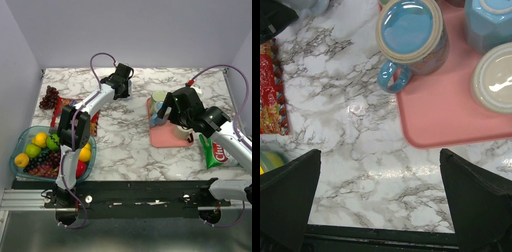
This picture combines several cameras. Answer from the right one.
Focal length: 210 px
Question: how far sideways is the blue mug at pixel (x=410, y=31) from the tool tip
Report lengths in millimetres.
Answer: right by 34mm

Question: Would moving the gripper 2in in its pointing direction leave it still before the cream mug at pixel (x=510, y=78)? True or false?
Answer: true

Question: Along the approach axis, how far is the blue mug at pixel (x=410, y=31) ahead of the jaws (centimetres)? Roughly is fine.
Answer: 16cm

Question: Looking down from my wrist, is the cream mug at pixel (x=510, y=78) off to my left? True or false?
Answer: false

